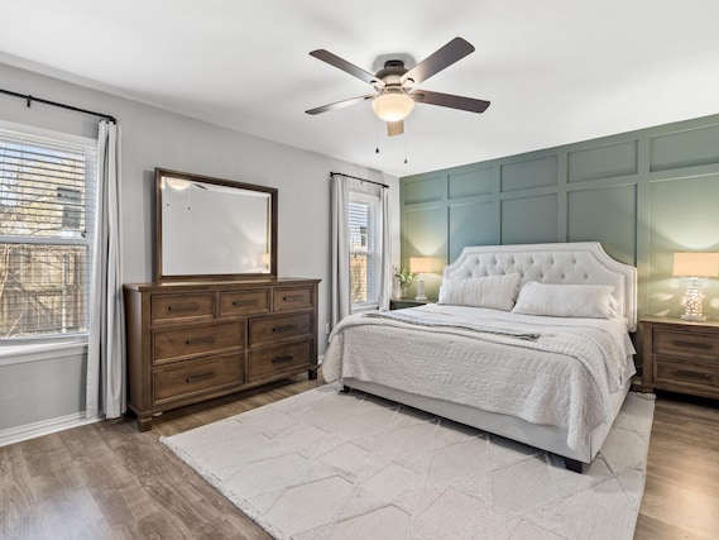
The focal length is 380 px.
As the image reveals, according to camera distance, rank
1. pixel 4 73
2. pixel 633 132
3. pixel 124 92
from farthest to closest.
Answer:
pixel 633 132 > pixel 124 92 > pixel 4 73

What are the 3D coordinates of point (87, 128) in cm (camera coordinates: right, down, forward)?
(-209, -109, 289)

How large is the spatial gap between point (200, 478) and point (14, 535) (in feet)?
2.63

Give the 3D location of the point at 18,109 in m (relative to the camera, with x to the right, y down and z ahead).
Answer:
(-2.36, -1.11, 2.59)

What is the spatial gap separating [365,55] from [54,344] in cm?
302

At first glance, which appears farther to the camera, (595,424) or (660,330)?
(660,330)

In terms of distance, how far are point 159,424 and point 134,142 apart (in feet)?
7.52

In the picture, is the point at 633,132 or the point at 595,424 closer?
the point at 595,424

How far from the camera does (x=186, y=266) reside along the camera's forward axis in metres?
3.43

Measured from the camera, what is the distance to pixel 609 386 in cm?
246

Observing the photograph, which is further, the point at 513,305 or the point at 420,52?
the point at 513,305

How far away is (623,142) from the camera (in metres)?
4.00

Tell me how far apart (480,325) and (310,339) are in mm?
1774

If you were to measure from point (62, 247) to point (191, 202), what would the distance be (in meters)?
1.04

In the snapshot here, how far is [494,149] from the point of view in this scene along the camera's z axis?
180 inches

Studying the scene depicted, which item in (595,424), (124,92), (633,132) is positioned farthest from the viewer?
(633,132)

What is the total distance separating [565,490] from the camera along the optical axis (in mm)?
2061

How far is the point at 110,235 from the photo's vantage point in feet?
9.52

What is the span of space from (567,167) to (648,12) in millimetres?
2449

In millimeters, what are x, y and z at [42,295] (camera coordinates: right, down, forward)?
(-2322, 185, 2743)

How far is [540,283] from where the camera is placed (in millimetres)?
4184

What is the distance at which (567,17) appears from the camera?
2.11 m

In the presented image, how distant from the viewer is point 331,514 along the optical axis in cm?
186
